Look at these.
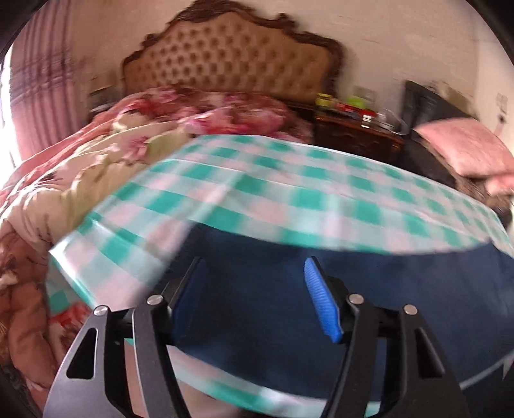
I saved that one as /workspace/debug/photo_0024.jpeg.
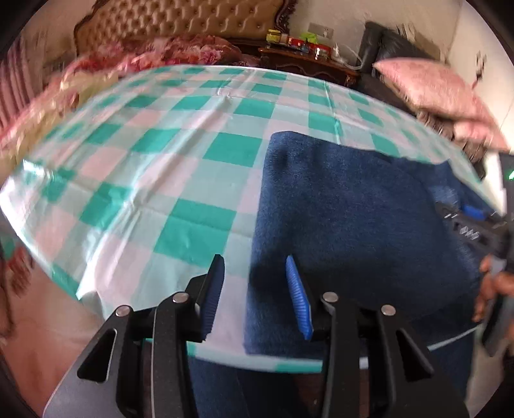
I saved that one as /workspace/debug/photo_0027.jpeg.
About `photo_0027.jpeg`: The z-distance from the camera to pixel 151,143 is 22.9 cm.
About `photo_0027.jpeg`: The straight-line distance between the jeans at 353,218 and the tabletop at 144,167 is 22.8 cm.
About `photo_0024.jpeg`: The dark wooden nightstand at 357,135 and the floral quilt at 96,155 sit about 126.8 cm from each other.
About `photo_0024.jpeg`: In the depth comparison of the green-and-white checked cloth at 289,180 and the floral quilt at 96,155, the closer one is the green-and-white checked cloth.
